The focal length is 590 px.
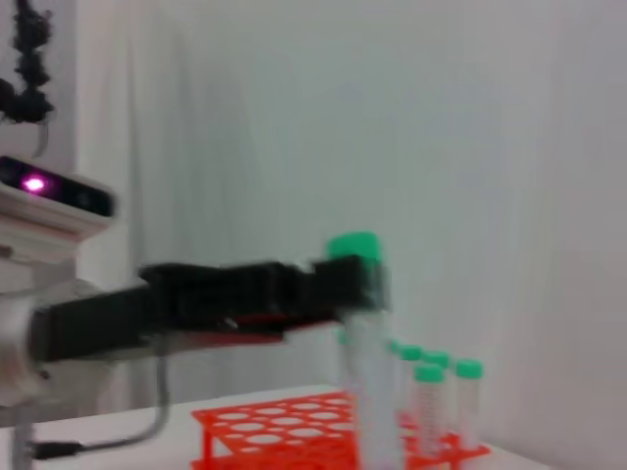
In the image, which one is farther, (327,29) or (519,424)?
(327,29)

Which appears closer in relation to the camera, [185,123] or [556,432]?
[556,432]

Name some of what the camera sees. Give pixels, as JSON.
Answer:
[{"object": "clear test tube", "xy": [367, 393]}]

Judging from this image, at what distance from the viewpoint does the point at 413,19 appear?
0.741 metres

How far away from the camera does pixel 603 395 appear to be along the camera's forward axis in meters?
0.544

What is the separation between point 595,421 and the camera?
1.808 ft

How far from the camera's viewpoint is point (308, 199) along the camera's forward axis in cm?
87.9

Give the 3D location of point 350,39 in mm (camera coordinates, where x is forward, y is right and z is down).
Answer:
(826, 42, -273)

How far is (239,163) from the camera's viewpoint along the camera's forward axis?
101.5cm

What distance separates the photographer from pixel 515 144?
0.628 meters

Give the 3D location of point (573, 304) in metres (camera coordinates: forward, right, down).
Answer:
(0.567, 0.240, 0.064)

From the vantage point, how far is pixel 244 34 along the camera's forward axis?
1.017 meters

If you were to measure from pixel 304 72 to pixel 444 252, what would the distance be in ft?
1.232

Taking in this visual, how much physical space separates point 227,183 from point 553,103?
23.29 inches

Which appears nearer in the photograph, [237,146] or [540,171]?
[540,171]

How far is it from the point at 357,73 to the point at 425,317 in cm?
34.4

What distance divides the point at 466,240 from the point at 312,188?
0.922 ft

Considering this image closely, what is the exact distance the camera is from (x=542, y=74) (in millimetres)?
610
